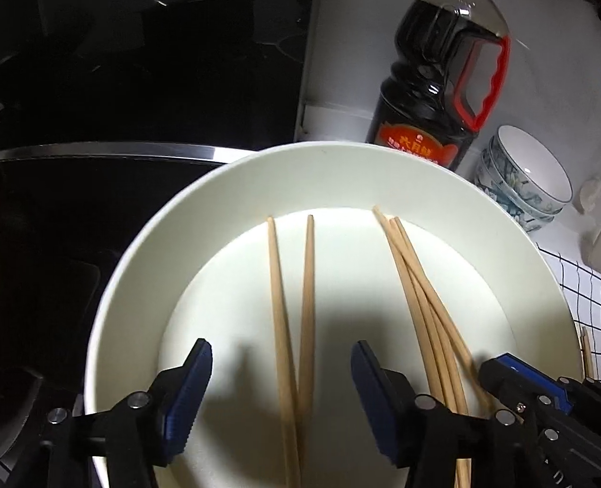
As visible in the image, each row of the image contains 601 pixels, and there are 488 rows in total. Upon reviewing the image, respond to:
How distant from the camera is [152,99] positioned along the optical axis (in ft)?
0.809

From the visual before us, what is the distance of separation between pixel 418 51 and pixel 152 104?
0.255m

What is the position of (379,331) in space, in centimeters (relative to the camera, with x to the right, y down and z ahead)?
(5.1, 5.5, 17.6)

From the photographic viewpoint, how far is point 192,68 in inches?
8.66

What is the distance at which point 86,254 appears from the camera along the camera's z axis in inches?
7.96

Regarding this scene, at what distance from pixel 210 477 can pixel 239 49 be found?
0.305 metres

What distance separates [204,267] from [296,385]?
0.096 metres

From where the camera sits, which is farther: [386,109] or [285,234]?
[386,109]

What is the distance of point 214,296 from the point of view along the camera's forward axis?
0.175m

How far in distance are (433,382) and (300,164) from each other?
0.168 m

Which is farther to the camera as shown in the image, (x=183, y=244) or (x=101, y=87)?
(x=101, y=87)

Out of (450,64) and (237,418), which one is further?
(450,64)

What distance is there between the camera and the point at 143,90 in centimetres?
23.8

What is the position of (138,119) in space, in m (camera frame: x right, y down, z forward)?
(-0.175, -0.143, 0.265)

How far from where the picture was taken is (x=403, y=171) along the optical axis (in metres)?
0.207

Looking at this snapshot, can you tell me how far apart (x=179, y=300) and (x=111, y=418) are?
0.117 metres

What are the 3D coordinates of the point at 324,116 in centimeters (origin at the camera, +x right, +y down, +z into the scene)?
(3.0, -15.3, 32.5)

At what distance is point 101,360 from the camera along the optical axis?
93 millimetres

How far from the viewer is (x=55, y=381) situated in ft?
0.347

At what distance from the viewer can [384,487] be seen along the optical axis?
0.117 meters

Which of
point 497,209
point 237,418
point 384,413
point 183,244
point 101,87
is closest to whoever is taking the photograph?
point 384,413

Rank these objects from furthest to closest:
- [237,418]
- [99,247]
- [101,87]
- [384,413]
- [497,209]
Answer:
[101,87] > [99,247] > [497,209] > [237,418] > [384,413]

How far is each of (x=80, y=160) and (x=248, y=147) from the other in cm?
22.3
